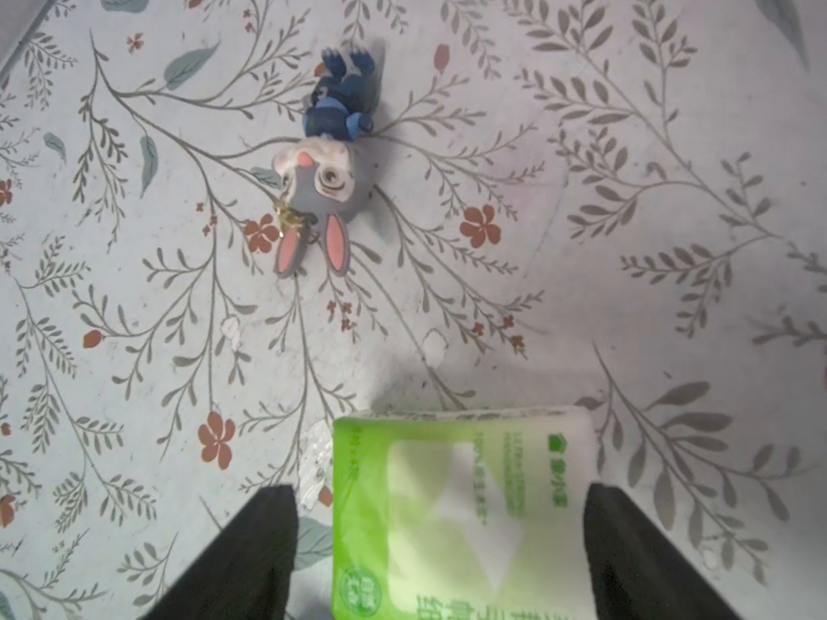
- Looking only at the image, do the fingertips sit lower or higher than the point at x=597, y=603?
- The fingertips are higher in the image.
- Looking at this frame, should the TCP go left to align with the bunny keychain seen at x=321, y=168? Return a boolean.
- True
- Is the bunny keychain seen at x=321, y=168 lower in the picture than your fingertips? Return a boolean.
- False.
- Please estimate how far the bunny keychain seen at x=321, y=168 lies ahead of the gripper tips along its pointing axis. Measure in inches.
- About 3 inches along the axis.
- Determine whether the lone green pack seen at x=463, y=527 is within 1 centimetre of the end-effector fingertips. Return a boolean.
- False
